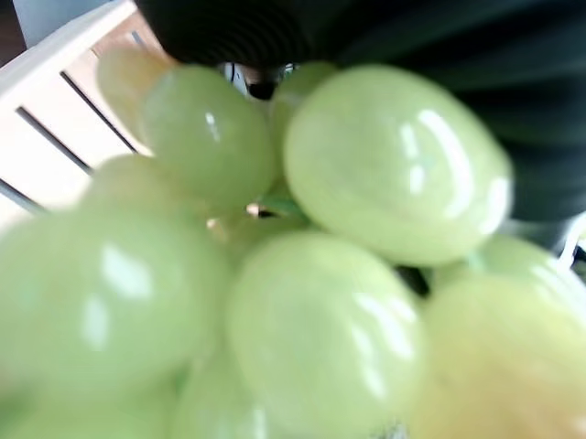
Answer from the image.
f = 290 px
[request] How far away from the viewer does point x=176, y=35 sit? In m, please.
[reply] Around 0.064 meters.
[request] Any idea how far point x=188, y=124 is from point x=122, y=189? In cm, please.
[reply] 2.0 centimeters or so.
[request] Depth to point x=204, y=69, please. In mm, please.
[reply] 60 millimeters.
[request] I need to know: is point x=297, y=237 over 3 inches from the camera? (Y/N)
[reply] N.
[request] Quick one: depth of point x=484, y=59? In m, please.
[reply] That's 0.046 meters.
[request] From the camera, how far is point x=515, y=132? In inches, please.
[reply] Depth: 2.0 inches.
